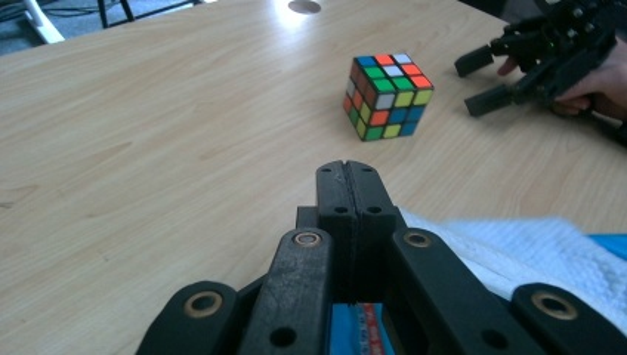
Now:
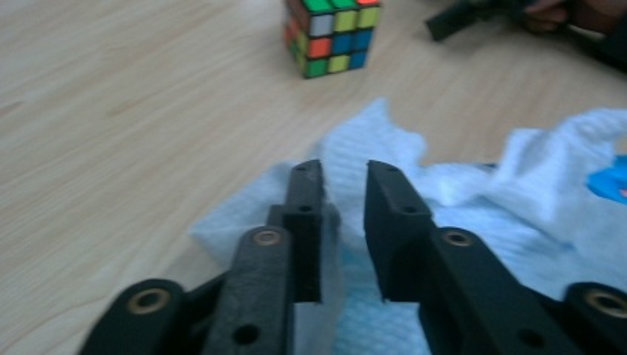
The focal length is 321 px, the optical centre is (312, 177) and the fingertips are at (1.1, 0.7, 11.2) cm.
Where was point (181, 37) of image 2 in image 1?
[258, 97]
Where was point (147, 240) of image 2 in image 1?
[232, 269]
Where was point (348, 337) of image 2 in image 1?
out of view
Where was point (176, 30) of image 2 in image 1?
[254, 91]
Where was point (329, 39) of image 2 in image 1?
[387, 112]
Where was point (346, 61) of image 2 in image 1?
[398, 129]
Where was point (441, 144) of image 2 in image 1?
[482, 207]
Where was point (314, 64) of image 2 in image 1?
[372, 130]
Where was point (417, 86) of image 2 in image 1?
[458, 155]
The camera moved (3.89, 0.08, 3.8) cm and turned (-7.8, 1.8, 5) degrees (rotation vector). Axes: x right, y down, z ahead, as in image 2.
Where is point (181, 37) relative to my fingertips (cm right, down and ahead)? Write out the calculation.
Same point in image 1: (258, 97)
Lens distortion: small
Corrected for the turn = (258, 97) rotated by (7.8, -1.8, -5) degrees = (236, 54)
Shift in x = 236 - 181 = 55 px
Pixels from centre = 236 - 312 = -76 px
Depth = (focal length * move right - pixels from centre * move ahead) / shift = (321 * 3.89 - (-76) * 3.8) / 55 = (1248.69 - (-288.8)) / 55 = 1537.49 / 55 = 28.0 cm
Right of the camera = (x - centre x) * depth / focal length = (181 - 312) * 28.0 / 321 = -11.4 cm
Down from the camera = (y - centre y) * depth / focal length = (37 - 177) * 28.0 / 321 = -12.2 cm
Offset = (right, down, depth) - fingertips = (-11.4, -12.2, 28.0) - (1.1, 0.7, 11.2) = (-12.5, -12.9, 16.8) cm
Would the fingertips close on that exact spot? no
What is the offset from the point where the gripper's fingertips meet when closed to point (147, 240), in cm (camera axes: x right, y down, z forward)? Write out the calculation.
Same point in image 1: (232, 269)
Lens distortion: small
Corrected for the turn = (232, 269) rotated by (7.8, -1.8, -5) degrees = (230, 231)
Shift in x = 230 - 147 = 83 px
Pixels from centre = 230 - 312 = -82 px
Depth = (focal length * move right - pixels from centre * move ahead) / shift = (321 * 3.89 - (-82) * 3.8) / 83 = (1248.69 - (-311.6)) / 83 = 1560.29 / 83 = 18.8 cm
Right of the camera = (x - centre x) * depth / focal length = (147 - 312) * 18.8 / 321 = -9.7 cm
Down from the camera = (y - centre y) * depth / focal length = (240 - 177) * 18.8 / 321 = 3.7 cm
Offset = (right, down, depth) - fingertips = (-9.7, 3.7, 18.8) - (1.1, 0.7, 11.2) = (-10.8, 3.0, 7.6) cm
Would the fingertips close on that exact spot? no
